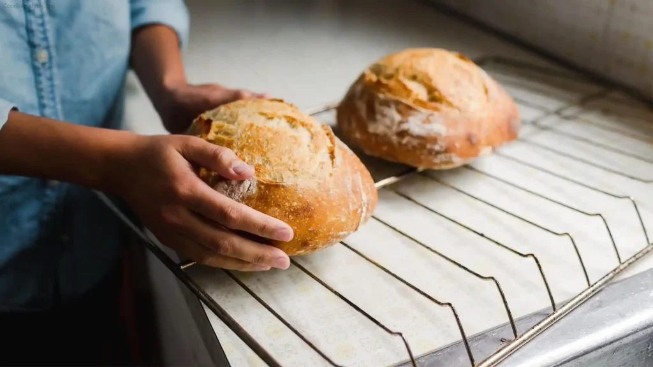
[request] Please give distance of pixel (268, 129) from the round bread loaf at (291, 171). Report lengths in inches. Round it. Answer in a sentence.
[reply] A string stretched from pixel (268, 129) to the round bread loaf at (291, 171) would measure 2 inches.
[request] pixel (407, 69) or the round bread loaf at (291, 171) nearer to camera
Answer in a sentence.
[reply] In this photo, of pixel (407, 69) and the round bread loaf at (291, 171), the one closer to the camera is the round bread loaf at (291, 171).
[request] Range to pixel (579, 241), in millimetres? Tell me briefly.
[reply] The range from the camera to pixel (579, 241) is 720 millimetres.
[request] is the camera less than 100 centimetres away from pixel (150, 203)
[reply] Yes.
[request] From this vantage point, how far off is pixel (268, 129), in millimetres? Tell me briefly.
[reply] Pixel (268, 129) has a depth from the camera of 687 millimetres.
